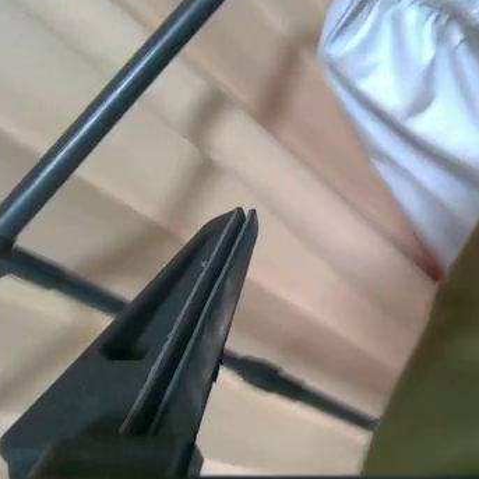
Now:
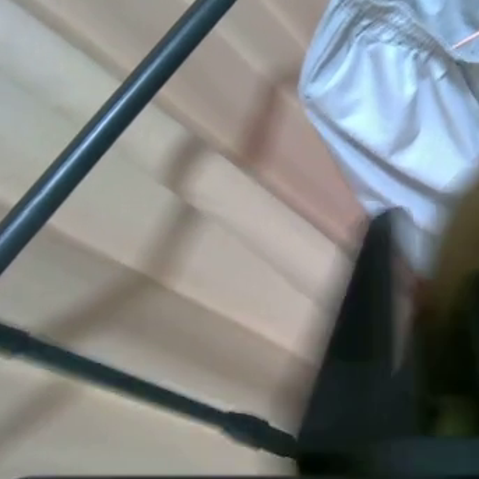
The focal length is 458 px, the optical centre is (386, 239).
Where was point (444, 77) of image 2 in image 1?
[463, 43]
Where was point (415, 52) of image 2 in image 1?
[436, 15]
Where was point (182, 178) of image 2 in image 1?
[204, 131]
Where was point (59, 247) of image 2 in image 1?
[86, 194]
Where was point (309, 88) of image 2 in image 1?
[329, 48]
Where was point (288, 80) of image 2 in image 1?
[308, 41]
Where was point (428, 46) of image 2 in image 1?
[449, 9]
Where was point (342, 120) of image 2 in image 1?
[360, 82]
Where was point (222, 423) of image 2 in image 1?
[235, 368]
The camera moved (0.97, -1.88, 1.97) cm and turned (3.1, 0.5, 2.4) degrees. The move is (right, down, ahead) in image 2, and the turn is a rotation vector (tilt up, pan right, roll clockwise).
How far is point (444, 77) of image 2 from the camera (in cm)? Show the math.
Match in image 1: (463, 43)
Lens distortion: small
Without the rotation = (463, 43) rotated by (-3.1, -0.5, -2.4) degrees = (450, 69)
Disparity in y = 69 - 77 = -8 px, too small to triangulate
Estimated depth ≈ 59.1 cm
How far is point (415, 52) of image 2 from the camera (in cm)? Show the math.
Match in image 1: (436, 15)
Lens distortion: small
Without the rotation = (436, 15) rotated by (-3.1, -0.5, -2.4) degrees = (422, 43)
Disparity in y = 43 - 52 = -9 px, too small to triangulate
Estimated depth ≈ 57.0 cm
